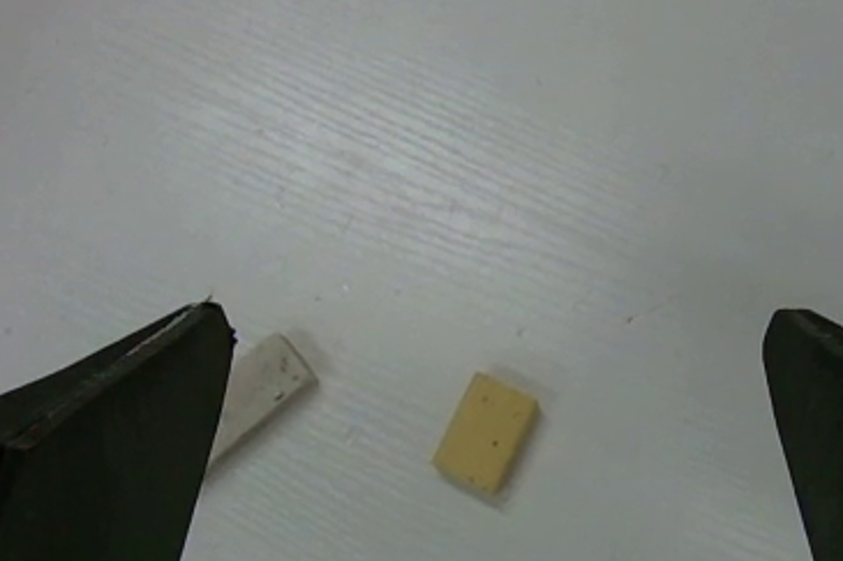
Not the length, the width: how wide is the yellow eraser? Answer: 2.3 centimeters
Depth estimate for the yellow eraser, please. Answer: 28.0 centimeters
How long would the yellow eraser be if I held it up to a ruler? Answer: 3.3 centimeters
